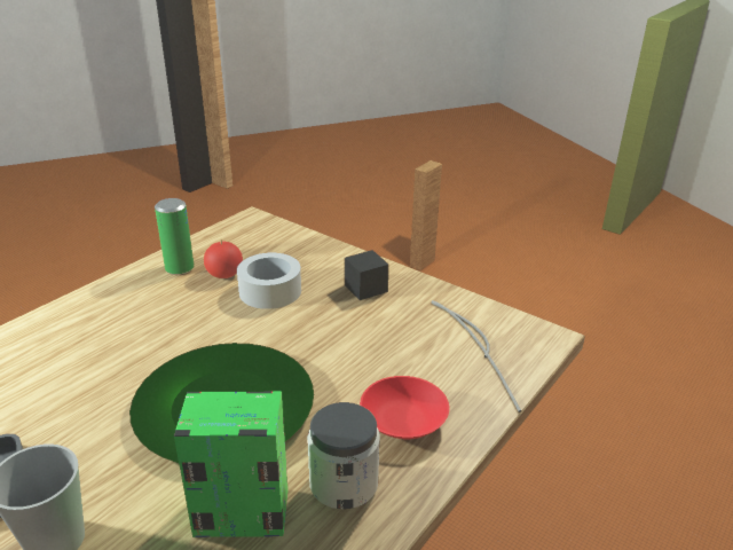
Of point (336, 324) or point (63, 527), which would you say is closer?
point (63, 527)

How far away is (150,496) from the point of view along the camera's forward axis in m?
0.82

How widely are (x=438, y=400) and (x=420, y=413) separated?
0.03 meters

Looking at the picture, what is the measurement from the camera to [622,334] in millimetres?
2276

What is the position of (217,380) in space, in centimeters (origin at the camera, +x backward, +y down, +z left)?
(-99.7, 15.5, 21.8)

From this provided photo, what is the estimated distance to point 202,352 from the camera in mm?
1037

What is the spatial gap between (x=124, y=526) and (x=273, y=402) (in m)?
0.24

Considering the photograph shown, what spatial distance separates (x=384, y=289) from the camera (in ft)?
3.96

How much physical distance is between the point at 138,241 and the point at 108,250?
12.3 centimetres

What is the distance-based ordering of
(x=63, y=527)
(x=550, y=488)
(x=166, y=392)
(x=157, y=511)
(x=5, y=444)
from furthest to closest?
(x=550, y=488)
(x=166, y=392)
(x=5, y=444)
(x=157, y=511)
(x=63, y=527)

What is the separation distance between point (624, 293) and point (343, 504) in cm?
195.5

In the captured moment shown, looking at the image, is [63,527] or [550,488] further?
[550,488]

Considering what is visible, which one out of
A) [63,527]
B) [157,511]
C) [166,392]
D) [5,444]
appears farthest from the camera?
[166,392]

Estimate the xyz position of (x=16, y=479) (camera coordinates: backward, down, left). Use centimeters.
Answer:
(-74.4, 22.3, 38.1)

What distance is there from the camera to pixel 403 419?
93.3 centimetres

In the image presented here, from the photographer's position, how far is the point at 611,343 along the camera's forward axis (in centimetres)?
223.2

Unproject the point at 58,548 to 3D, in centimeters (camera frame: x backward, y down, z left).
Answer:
(-73.2, 29.3, 33.0)

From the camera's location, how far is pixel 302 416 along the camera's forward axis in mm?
921

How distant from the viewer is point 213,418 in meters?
0.71

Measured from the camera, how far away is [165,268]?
1253mm

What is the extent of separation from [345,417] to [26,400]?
1.584 ft

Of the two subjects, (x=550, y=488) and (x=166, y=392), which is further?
(x=550, y=488)

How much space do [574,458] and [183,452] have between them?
1.35 metres
